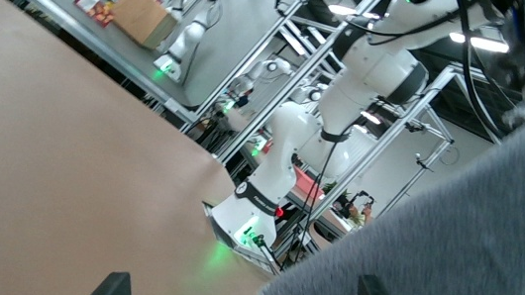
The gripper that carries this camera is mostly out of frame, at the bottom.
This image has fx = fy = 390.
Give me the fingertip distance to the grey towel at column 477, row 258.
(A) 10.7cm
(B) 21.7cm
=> A
